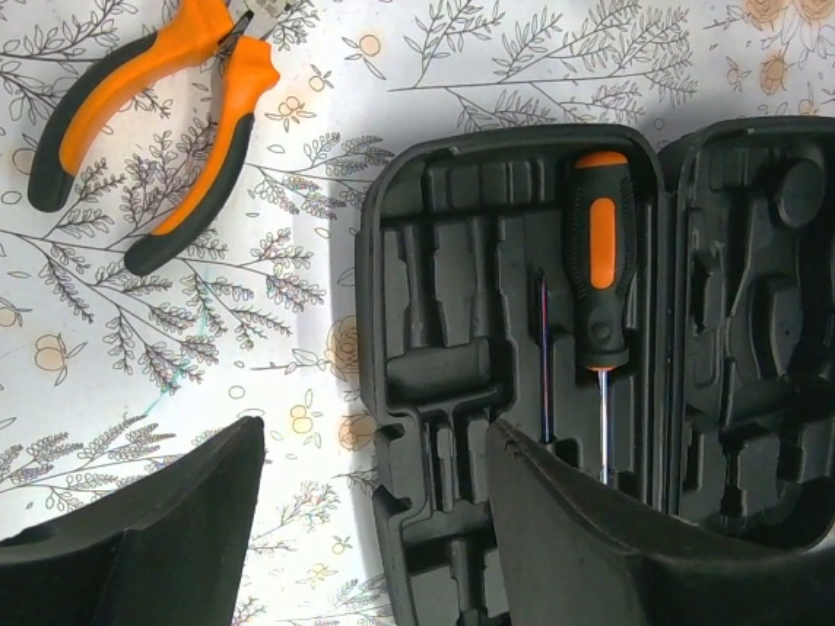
**Question:** What distance lies between the screwdriver at pixel x=602, y=232 and the tips of the gripper? Answer in a sentence.
**Answer:** From the end effector fingertips to the screwdriver at pixel x=602, y=232 it is 0.152 m.

**Question:** Looking down the gripper's axis, how far ahead of the tips is the black tool case at pixel x=730, y=400? Answer in a sentence.
**Answer:** To be level with the black tool case at pixel x=730, y=400, the gripper must still advance 0.107 m.

**Question:** Which way is the black tool case at pixel x=730, y=400 from the fingertips, left or right, and how far? Answer in a sentence.
**Answer:** The left-right offset of the black tool case at pixel x=730, y=400 with respect to the end effector is 0.203 m right.

**Question:** what's the side-to-side gap from the fingers to the orange pliers at pixel x=189, y=40
Answer in a sentence.
**Answer:** Taken left-right from the claw, the orange pliers at pixel x=189, y=40 are located 0.061 m left.

**Question:** find the forward offset of the orange pliers at pixel x=189, y=40 from the fingertips along the approach axis
Answer in a sentence.
**Answer:** Along the tool axis, the orange pliers at pixel x=189, y=40 sit beyond the tool tip by 0.119 m.

